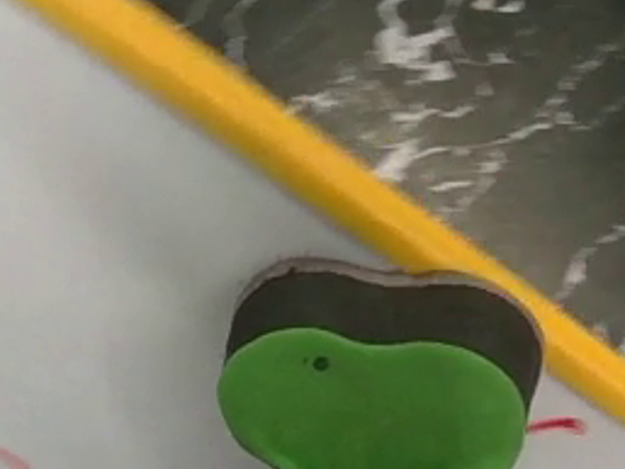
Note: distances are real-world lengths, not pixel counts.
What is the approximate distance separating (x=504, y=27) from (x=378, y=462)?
0.241m

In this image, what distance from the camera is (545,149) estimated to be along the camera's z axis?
33.7 centimetres

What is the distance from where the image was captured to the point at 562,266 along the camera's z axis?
336mm

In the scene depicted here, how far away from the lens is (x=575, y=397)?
0.453ft

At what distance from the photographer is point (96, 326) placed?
0.478 ft

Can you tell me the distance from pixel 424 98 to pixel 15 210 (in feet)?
0.721

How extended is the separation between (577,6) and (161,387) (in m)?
0.232

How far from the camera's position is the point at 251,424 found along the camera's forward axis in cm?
12.2

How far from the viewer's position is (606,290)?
336mm

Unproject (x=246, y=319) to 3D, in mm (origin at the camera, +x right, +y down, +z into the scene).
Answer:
(-7, 10, 123)

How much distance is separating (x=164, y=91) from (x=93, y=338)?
4.5cm

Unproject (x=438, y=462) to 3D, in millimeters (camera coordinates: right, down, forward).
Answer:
(15, 26, 120)

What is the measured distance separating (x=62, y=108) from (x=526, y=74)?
238mm

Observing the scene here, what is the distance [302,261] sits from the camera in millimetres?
128

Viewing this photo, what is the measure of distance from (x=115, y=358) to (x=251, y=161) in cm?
4.3

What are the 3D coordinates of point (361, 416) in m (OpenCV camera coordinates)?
(0.006, 0.021, 0.119)

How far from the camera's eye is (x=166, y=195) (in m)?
0.127

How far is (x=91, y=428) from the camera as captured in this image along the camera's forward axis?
0.530 ft
